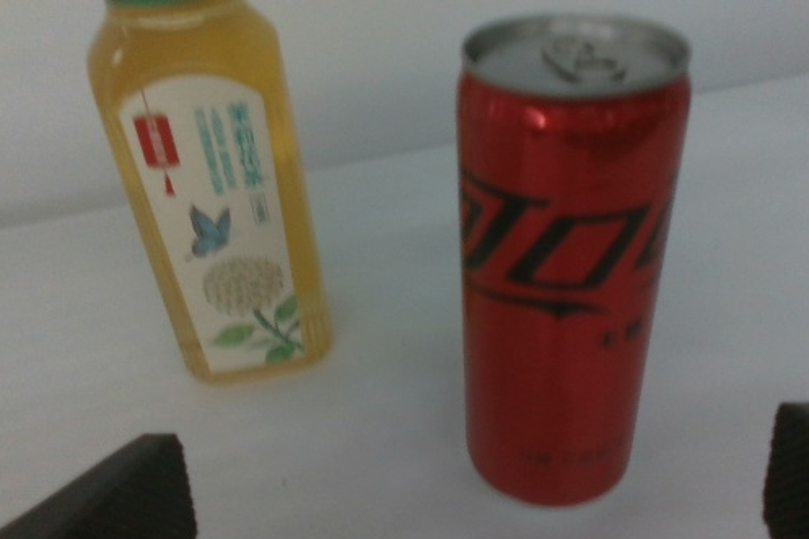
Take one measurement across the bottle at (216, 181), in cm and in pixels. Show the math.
Actual span ≈ 5.7 cm
Edge pixels: (128, 198), (299, 166)
Span in pixels = √((299 − 128)² + (198 − 166)²) = 174 px
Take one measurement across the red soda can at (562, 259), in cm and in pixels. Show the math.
Actual span ≈ 5.2 cm
Edge pixels: (463, 259), (661, 259)
Span in pixels = 661 − 463 = 198 px
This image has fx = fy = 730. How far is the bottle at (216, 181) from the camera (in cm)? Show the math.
Depth = focal length × actual span ÷ span in pixels = 730 × 5.7 ÷ 174 = 23.9 cm
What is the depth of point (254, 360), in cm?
28.8
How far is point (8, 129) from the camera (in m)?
0.43
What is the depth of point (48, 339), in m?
0.33
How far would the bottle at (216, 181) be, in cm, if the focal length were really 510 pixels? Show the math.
Depth = focal length × actual span ÷ span in pixels = 510 × 5.7 ÷ 174 = 16.7 cm
